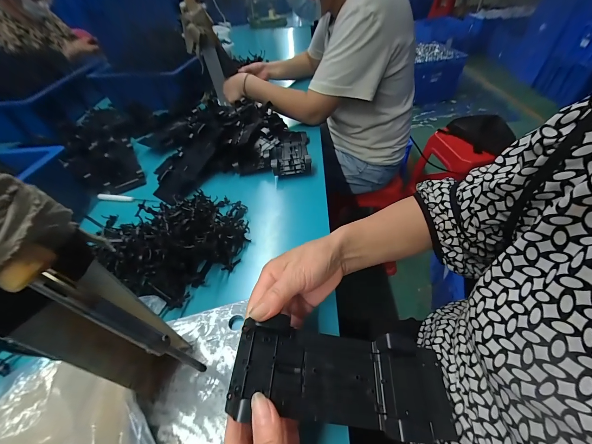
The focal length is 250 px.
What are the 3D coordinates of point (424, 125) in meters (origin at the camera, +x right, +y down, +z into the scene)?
(1.057, -0.793, 2.069)

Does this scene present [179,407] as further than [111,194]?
No

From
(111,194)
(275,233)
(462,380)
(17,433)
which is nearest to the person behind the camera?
(17,433)

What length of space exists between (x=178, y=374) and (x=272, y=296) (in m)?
0.146

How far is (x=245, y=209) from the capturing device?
0.445m

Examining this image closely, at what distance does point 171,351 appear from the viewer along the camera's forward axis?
0.560 ft

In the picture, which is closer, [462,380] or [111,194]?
[462,380]

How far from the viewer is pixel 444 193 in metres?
0.324

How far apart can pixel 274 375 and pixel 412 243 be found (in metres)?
0.235

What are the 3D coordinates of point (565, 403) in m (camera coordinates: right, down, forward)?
(0.177, 0.120, 0.165)

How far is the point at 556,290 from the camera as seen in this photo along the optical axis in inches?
7.40

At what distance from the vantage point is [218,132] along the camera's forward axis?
51.9cm

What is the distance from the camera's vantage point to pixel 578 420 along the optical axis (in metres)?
0.156

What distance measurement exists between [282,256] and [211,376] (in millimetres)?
145

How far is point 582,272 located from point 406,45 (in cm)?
58.0

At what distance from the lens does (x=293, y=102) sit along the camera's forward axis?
2.102ft

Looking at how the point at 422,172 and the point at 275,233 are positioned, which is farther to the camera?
the point at 422,172

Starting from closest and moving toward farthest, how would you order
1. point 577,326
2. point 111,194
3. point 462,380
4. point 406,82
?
point 577,326
point 462,380
point 111,194
point 406,82

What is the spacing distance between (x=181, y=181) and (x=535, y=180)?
1.747 feet

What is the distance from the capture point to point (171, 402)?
25.0 cm

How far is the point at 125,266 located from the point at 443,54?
286.1cm

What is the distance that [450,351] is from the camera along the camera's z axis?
31.9 centimetres

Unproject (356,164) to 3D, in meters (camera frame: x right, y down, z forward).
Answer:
(0.189, -0.178, 0.777)
